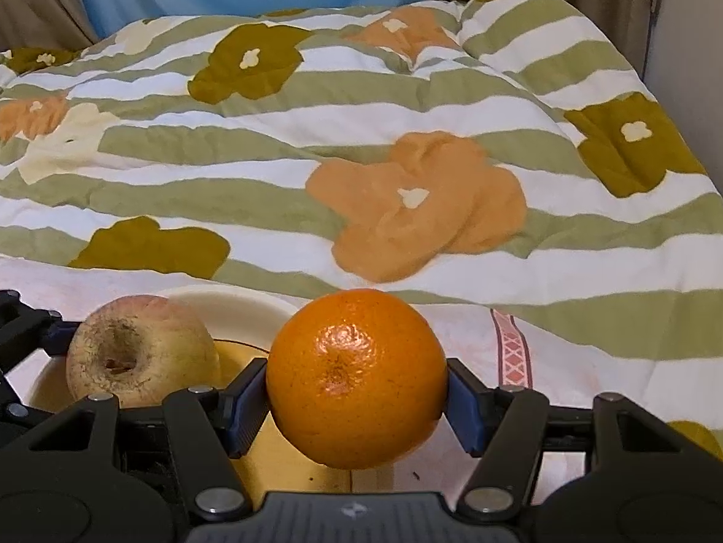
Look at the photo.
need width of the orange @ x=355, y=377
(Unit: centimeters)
5.0
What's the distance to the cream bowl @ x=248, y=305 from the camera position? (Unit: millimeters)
230
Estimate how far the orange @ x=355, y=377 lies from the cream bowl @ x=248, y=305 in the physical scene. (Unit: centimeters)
12.9
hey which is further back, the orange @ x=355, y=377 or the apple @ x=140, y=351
apple
